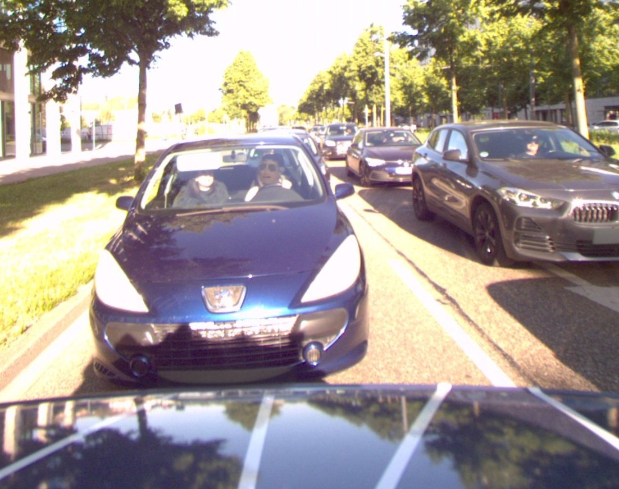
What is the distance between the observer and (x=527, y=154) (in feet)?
22.2

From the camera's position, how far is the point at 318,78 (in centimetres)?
7046

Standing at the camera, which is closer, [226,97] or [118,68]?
[118,68]

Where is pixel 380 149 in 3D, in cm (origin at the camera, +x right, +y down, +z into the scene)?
(192, -263, 1403)

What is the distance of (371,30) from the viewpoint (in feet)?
137

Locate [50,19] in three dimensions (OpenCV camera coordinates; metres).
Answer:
(-7.05, -5.97, 12.44)

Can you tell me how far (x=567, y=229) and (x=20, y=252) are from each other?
21.4 feet

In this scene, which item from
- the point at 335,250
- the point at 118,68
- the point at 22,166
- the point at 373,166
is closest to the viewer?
the point at 335,250

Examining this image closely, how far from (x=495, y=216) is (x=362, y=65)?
37798 millimetres

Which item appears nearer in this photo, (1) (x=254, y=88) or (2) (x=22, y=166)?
(2) (x=22, y=166)

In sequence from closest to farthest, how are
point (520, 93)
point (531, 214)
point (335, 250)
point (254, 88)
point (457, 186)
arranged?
point (335, 250)
point (531, 214)
point (457, 186)
point (254, 88)
point (520, 93)

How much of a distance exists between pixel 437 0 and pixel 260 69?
4151 cm

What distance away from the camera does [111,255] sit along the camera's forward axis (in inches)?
127

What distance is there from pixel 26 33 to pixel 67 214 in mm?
5743

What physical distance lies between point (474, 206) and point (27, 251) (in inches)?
223

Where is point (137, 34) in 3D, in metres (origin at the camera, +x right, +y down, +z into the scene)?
(-5.21, -6.21, 14.10)

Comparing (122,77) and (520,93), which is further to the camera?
(520,93)

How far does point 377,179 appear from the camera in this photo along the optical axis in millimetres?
11754

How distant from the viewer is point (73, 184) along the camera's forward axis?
14712 mm

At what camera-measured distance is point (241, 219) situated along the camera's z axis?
4.45m

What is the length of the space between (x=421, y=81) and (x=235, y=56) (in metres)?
30.5

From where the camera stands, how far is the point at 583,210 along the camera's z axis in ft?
15.9

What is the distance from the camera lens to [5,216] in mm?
9656
